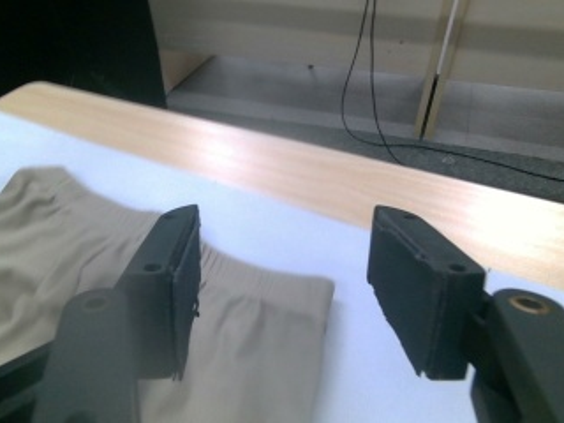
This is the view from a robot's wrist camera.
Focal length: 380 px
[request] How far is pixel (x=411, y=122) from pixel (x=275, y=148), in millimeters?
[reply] 1239 millimeters
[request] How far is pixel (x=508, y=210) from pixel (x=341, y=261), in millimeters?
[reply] 147 millimeters
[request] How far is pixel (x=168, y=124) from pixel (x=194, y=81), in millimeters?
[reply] 1553 millimeters
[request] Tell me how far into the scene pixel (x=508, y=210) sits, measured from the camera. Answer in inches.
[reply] 12.0 inches
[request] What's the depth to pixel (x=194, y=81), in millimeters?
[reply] 1838 millimeters
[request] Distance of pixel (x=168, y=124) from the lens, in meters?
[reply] 0.412 meters
